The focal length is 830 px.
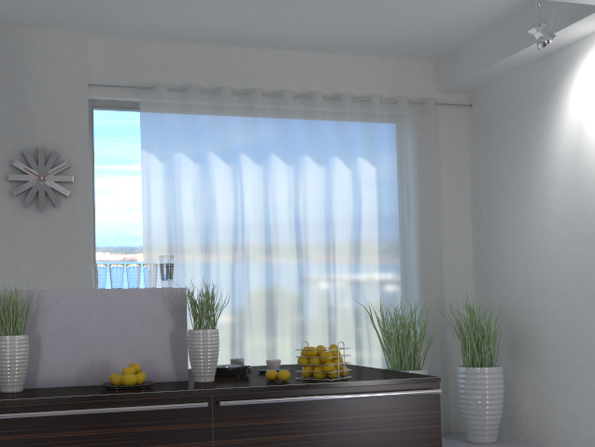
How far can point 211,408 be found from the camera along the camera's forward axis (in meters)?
3.46

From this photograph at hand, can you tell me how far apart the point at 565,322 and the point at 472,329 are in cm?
87

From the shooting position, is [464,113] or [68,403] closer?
[68,403]

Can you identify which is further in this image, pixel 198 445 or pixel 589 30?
pixel 589 30

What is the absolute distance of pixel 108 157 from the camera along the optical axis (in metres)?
7.04

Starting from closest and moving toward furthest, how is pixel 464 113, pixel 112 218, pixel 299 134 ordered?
pixel 112 218
pixel 299 134
pixel 464 113

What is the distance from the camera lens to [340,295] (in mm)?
7424

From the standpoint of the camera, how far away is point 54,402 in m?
3.26

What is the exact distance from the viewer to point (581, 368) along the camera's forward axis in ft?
21.3

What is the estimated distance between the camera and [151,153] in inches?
275

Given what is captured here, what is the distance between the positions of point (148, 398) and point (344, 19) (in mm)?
4275

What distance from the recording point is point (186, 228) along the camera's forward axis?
701 centimetres

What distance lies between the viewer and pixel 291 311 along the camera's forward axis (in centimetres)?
722

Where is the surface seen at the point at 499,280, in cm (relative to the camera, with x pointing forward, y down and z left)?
(756, 51, -181)

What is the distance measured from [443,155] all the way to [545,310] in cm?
184

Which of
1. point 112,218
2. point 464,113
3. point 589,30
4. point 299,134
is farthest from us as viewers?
point 464,113

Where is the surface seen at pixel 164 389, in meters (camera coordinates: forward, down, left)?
(3.49, 0.71, 0.57)

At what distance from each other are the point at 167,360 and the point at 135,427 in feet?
1.90

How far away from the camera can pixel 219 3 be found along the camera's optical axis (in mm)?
6339

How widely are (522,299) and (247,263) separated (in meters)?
2.39

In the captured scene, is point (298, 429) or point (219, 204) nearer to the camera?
point (298, 429)

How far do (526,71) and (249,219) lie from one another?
2666mm

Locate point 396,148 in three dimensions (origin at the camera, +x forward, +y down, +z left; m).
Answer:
(7.75, -0.69, -0.91)
